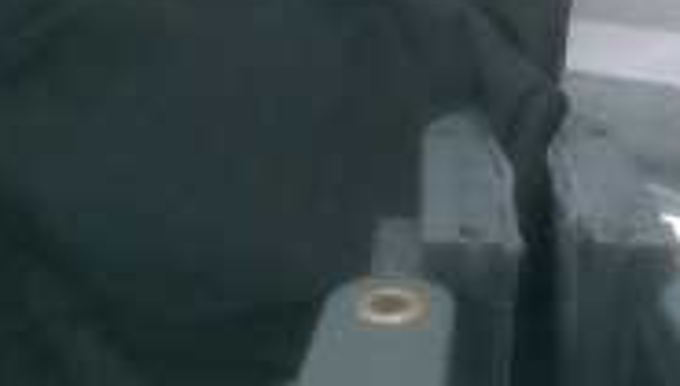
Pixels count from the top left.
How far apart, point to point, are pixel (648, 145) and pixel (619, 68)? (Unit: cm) 23.9 cm.
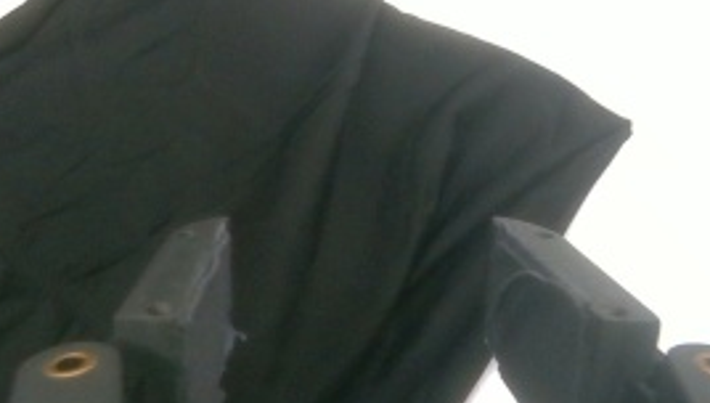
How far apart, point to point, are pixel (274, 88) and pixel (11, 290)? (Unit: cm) 9.1 cm.
